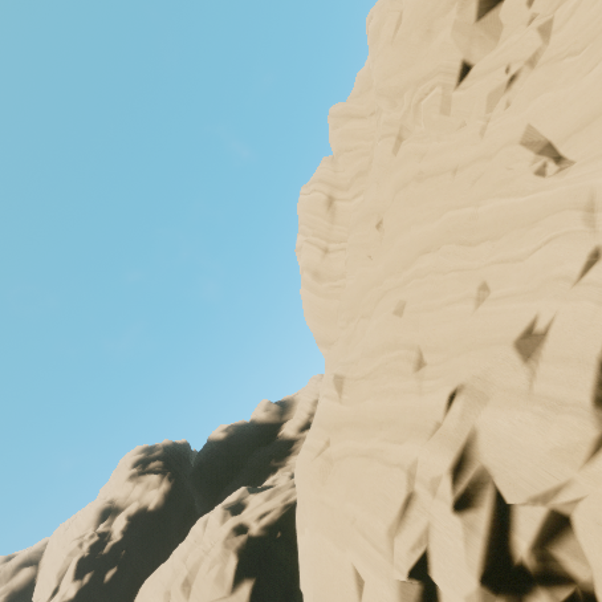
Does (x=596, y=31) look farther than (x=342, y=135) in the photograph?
No

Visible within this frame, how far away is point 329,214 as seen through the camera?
82.4 feet

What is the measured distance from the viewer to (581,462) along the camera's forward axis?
841 centimetres

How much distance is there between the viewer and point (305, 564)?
533 inches

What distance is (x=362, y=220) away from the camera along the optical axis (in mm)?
20070

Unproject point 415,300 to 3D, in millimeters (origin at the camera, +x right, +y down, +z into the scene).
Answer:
(3632, -102, 13615)

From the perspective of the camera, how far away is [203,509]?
7642 cm

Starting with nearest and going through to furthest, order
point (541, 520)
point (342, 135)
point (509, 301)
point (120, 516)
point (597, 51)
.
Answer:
point (541, 520)
point (509, 301)
point (597, 51)
point (342, 135)
point (120, 516)

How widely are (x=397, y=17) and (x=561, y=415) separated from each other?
16922 millimetres

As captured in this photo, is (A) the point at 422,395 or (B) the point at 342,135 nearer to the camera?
(A) the point at 422,395

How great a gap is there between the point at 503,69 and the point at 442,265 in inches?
279

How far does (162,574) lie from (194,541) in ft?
17.4

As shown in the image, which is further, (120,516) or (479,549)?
(120,516)

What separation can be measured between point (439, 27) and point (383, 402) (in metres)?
14.1

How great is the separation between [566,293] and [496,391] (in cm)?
263

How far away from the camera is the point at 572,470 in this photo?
27.8 feet

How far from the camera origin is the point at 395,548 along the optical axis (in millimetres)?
10393

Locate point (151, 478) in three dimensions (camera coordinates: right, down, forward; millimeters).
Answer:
(-25722, 29950, 75289)

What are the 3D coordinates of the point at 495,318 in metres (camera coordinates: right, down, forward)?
(4.73, 0.37, 10.57)

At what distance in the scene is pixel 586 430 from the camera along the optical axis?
8342 mm

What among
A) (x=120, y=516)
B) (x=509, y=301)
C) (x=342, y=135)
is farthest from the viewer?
(x=120, y=516)

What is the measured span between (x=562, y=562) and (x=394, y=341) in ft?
20.1

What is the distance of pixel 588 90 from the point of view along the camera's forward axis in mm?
11554
